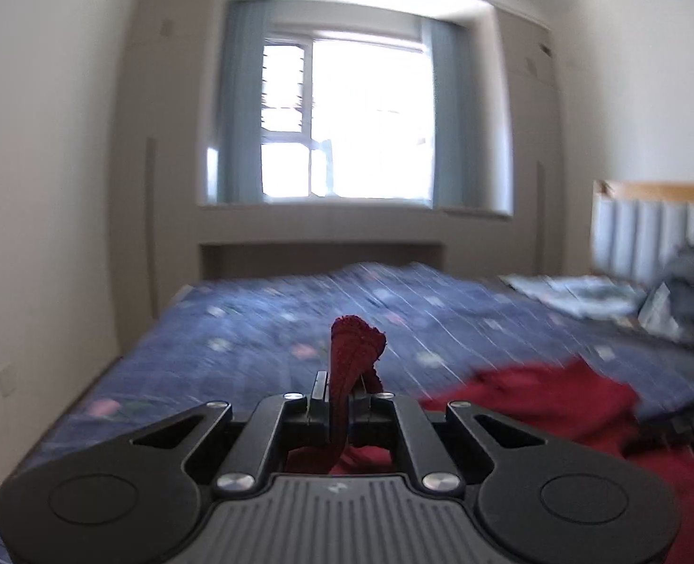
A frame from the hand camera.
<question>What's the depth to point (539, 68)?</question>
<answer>1.91 metres.</answer>
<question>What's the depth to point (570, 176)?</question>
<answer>2.06 metres.</answer>
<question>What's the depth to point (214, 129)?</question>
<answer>1.86 metres.</answer>
